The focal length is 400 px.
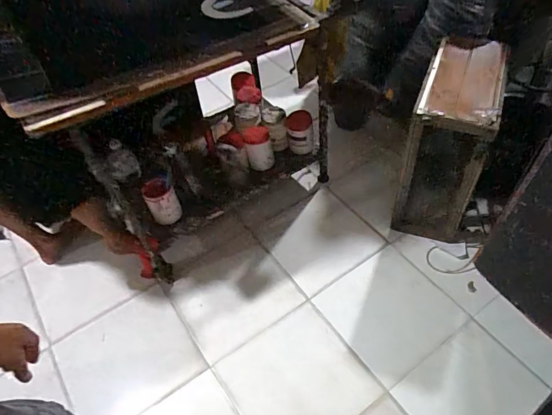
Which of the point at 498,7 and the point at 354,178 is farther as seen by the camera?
the point at 354,178

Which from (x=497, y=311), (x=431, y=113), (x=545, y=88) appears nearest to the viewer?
(x=431, y=113)

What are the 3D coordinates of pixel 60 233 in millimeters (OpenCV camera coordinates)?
(-811, 101, 1574)

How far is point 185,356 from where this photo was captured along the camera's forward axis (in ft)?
4.40

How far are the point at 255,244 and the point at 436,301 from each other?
707mm

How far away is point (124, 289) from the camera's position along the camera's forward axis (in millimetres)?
1577

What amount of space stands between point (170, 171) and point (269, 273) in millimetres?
589

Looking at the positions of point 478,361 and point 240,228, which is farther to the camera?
point 240,228

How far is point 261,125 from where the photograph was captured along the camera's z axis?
1609mm

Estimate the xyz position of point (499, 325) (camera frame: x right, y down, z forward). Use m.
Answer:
(0.770, 0.406, 1.289)

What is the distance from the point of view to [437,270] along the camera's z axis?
144.2 cm

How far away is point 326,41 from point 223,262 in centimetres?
88.0

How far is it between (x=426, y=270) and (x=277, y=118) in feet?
2.72

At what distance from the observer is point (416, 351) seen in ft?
4.12

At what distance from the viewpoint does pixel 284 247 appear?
62.00 inches

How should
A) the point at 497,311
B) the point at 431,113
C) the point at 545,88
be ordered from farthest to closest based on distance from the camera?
the point at 545,88
the point at 497,311
the point at 431,113

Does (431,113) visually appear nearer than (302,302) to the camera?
Yes

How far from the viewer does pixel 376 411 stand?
3.795 feet

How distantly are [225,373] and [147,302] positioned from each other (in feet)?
1.39

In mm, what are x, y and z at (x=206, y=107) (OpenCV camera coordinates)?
(-395, -577, 2397)

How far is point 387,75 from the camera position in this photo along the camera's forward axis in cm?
200.3

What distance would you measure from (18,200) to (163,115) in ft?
2.08

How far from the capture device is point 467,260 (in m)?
1.43
